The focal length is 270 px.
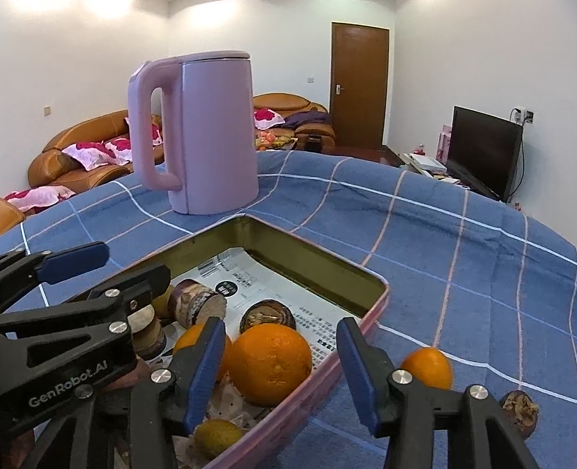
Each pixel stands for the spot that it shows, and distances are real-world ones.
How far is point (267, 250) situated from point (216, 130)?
169 millimetres

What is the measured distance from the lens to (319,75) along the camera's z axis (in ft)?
11.706

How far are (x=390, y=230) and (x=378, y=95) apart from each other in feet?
13.661

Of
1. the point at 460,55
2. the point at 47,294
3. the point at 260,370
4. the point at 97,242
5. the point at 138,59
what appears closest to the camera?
the point at 260,370

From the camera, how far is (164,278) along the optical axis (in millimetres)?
140

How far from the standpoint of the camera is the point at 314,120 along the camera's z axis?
10.704 ft

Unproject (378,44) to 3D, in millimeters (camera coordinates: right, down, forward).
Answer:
(1376, -2895, 3226)

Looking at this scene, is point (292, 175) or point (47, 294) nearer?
point (47, 294)

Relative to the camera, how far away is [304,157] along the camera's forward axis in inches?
15.72

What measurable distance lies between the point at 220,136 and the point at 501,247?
1.175 feet

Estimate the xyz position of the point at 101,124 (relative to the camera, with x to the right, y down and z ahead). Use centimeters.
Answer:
(-186.7, -115.6, 213.0)

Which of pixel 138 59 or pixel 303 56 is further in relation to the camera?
pixel 303 56

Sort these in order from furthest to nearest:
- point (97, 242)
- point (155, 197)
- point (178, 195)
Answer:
1. point (155, 197)
2. point (178, 195)
3. point (97, 242)

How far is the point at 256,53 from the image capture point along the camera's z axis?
11.311ft

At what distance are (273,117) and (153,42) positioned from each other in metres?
2.377

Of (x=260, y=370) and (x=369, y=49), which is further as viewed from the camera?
(x=369, y=49)

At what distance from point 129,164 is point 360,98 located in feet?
10.953

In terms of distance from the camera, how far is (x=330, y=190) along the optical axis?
1.169 feet

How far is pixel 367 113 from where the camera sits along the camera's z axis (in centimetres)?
380.1

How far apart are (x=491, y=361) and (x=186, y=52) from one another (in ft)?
15.779

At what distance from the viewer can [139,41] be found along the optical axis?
2.698 m

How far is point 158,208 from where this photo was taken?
364mm

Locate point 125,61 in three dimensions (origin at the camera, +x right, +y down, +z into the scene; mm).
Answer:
(-2087, -2329, 2576)
